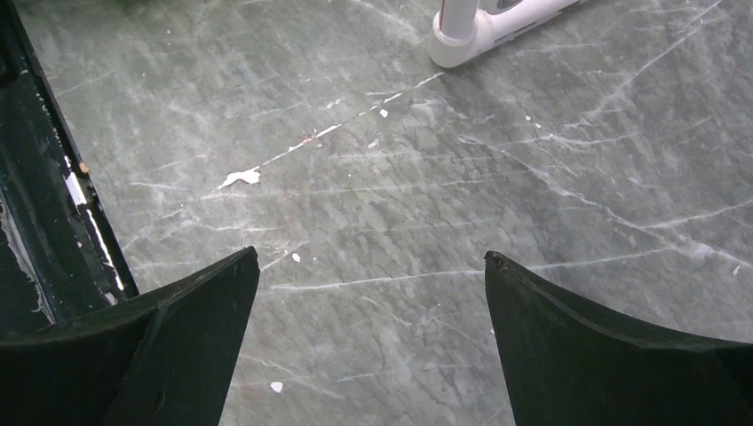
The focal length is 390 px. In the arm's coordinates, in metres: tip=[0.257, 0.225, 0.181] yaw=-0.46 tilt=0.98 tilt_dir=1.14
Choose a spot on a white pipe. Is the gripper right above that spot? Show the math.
White pipe: at (500, 27)
Going straight down, the gripper lands at: (386, 255)
Error right in the picture ≈ 0.091 m
Error up in the picture ≈ 0.180 m
Picture right, in the arm's axes = (cos(yaw), sin(yaw)) = (cos(-0.46), sin(-0.46)) = (0.896, -0.444)
Picture up, in the arm's axes = (-sin(yaw), cos(yaw)) = (0.444, 0.896)
Move = error right * picture right + error up * picture up = 0.091 * (0.896, -0.444) + 0.180 * (0.444, 0.896) = (0.161, 0.121) m
Target = tip + move = (0.257, 0.225) + (0.161, 0.121) = (0.418, 0.346) m
Length of the move = sqrt(0.161^2 + 0.121^2) = 0.201 m
Lined up (within 0.02 m)? 0.201 >= 0.02, so no
